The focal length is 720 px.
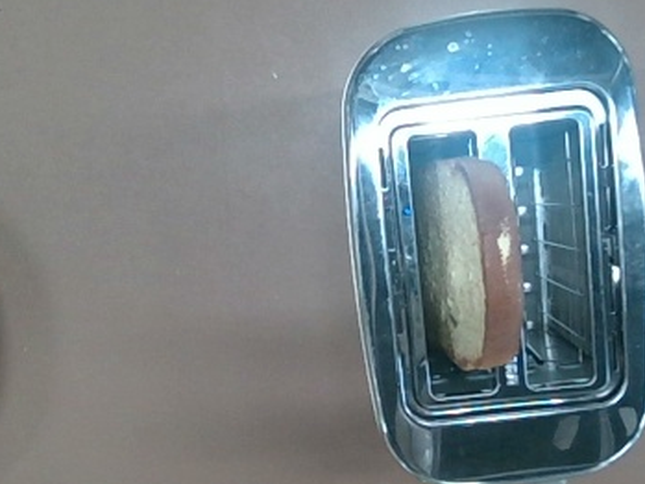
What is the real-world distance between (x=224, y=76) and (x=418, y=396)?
0.303 meters

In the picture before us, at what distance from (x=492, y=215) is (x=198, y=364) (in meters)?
0.327

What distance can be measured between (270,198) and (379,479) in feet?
0.791

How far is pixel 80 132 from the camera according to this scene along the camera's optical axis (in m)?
0.570

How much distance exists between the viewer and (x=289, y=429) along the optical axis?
56.8 cm

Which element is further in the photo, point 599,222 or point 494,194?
point 599,222

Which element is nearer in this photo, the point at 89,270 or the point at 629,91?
the point at 629,91

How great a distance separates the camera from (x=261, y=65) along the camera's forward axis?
55.6 centimetres

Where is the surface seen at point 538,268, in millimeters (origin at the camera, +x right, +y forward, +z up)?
(140, 457, -17)

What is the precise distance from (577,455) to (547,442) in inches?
0.70

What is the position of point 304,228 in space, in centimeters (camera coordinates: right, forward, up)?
(-1.4, 55.9, 1.0)

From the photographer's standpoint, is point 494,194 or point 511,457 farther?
point 511,457

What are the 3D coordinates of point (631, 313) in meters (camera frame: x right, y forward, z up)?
(0.161, 0.363, -0.037)

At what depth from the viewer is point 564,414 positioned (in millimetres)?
367

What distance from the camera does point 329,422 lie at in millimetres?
565

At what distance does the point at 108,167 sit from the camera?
0.570 meters

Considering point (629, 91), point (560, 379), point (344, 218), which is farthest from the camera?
point (344, 218)

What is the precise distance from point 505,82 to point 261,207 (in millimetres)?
249

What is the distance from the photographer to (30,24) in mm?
570

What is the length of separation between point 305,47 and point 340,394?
268 mm

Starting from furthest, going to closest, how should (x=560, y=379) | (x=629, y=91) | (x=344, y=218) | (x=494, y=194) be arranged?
(x=344, y=218) → (x=560, y=379) → (x=629, y=91) → (x=494, y=194)

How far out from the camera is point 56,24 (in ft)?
1.862

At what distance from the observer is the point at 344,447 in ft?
1.855
